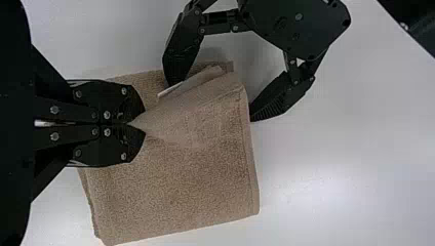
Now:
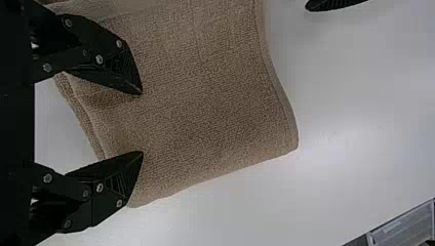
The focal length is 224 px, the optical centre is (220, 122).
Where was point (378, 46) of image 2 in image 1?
[335, 123]
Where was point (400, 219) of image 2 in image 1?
out of view
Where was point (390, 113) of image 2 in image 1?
[337, 182]
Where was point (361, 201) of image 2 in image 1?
out of view
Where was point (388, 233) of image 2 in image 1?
out of view
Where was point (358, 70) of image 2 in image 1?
[314, 139]
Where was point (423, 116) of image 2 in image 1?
[367, 192]
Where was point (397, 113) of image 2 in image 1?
[344, 184]
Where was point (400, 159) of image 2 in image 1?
[340, 226]
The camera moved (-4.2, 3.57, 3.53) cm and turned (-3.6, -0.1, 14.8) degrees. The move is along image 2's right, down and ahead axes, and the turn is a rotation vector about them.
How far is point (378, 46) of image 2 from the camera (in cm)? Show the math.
Match in image 1: (335, 123)
Lens distortion: small
Without the rotation = (335, 123) rotated by (3.6, 0.1, -14.8) degrees = (331, 79)
Shift in x = 331 - 378 = -47 px
Pixels from centre = 331 - 220 = 111 px
Depth = (focal length * move right - pixels from centre * move ahead) / shift = (224 * (-4.2) - 111 * 3.53) / (-47) = (-940.8 - 391.83) / (-47) = -1332.63 / (-47) = 28.4 cm
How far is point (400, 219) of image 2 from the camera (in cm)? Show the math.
Match in image 1: out of view, so can't triangulate
Depth by eye ~ 156.6 cm
